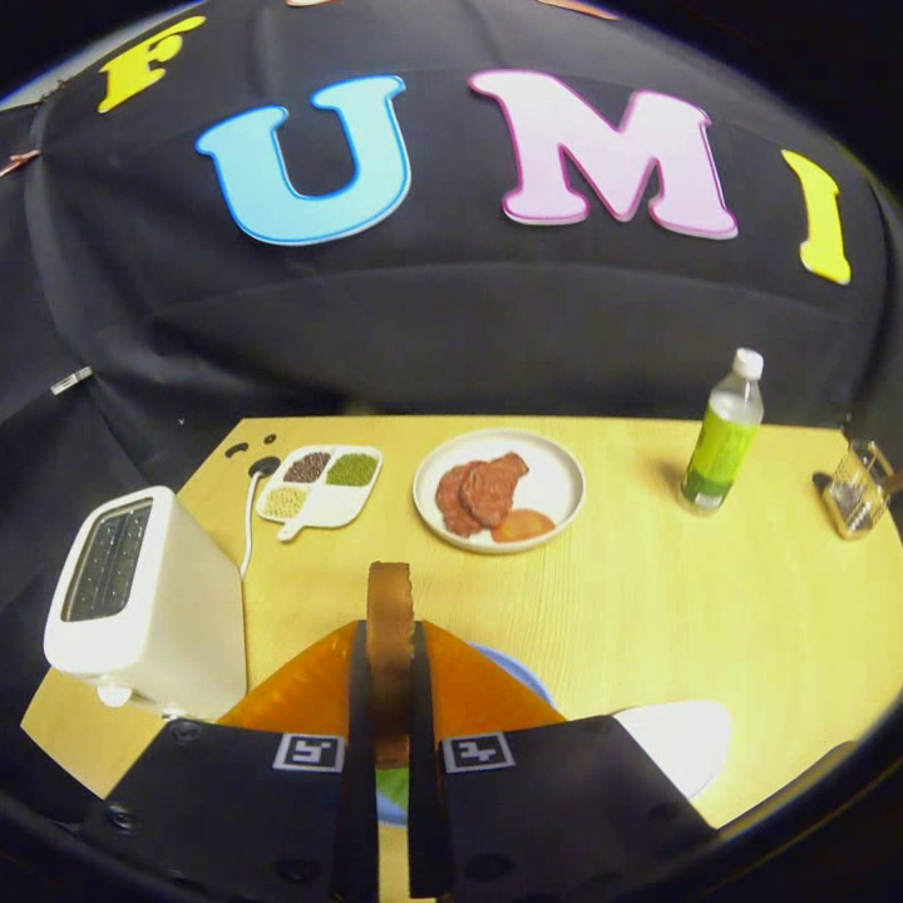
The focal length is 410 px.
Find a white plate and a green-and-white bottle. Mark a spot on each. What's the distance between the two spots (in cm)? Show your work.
White plate: at (549, 491), depth: about 46.4 cm
Green-and-white bottle: at (733, 418), depth: about 29.1 cm
Gap in the image plane: about 16.1 cm
Depth gap = 46.4 - 29.1 = 17.3 cm
Straight-line distance = sqrt(gap in the image plane^2 + depth gap^2) = sqrt(16.1^2 + 17.3^2) = 23.6 cm
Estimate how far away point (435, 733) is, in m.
0.071
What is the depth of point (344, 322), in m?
0.607
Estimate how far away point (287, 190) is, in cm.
44.4
